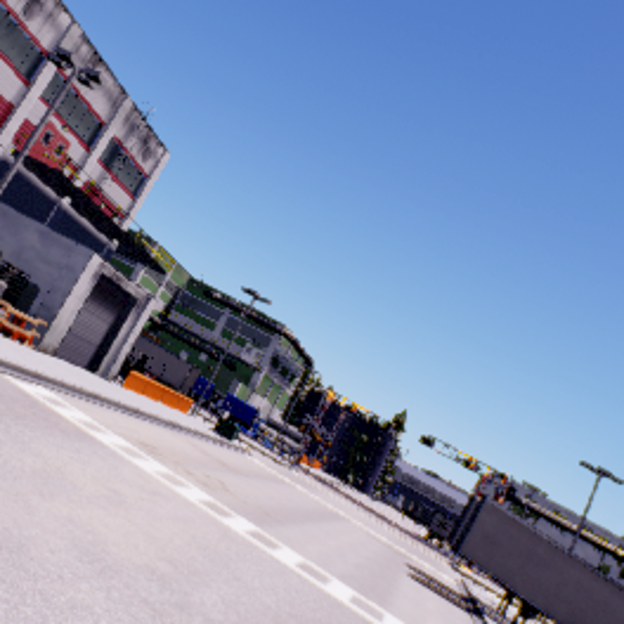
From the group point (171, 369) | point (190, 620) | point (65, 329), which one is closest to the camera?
point (190, 620)

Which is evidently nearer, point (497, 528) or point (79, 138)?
point (497, 528)

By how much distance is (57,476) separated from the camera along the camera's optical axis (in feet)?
43.4

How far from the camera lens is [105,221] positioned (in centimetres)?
4200

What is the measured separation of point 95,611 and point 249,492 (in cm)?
2201

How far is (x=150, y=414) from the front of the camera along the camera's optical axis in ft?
115

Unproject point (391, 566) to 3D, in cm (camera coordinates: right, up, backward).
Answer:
(294, -1028, -3571)

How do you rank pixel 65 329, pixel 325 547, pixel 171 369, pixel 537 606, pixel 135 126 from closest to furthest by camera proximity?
pixel 325 547, pixel 65 329, pixel 537 606, pixel 135 126, pixel 171 369

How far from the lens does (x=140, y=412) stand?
33.9 meters

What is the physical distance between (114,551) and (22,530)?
192cm

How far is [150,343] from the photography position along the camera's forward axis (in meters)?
77.0

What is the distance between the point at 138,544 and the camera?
12182 mm

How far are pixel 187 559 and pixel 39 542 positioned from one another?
14.4ft

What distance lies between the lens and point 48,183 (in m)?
40.2

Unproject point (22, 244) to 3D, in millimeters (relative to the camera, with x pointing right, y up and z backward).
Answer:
(-13336, 3052, -33245)

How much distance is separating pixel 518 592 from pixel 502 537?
2.10 m

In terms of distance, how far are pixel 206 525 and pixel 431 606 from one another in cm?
1432

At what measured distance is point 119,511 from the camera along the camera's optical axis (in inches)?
534

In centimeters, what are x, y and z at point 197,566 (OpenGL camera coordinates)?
(-199, -403, -1328)

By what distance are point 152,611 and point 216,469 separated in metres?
22.1

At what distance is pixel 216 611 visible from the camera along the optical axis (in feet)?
37.4

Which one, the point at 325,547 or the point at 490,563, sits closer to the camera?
the point at 325,547

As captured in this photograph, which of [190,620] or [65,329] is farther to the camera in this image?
[65,329]
